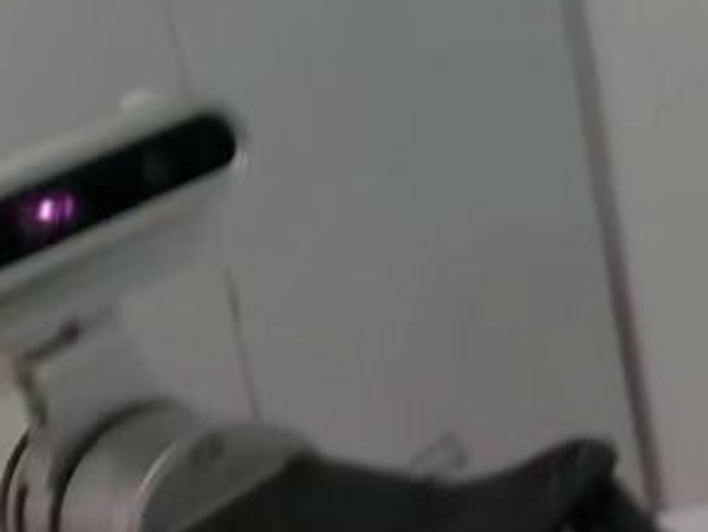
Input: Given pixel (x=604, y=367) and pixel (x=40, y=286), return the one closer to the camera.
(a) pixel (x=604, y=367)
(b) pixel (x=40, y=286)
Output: b
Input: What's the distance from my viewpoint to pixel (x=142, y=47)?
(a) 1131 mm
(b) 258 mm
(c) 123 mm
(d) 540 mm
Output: a
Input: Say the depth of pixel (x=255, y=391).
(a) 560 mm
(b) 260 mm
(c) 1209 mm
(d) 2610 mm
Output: c
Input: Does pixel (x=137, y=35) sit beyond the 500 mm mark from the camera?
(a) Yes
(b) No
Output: a
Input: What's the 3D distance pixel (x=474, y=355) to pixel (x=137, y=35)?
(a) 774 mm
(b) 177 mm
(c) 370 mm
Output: c
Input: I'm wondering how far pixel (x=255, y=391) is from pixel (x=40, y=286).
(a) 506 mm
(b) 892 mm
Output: b
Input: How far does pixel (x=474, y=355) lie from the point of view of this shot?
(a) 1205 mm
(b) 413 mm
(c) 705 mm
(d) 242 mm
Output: a
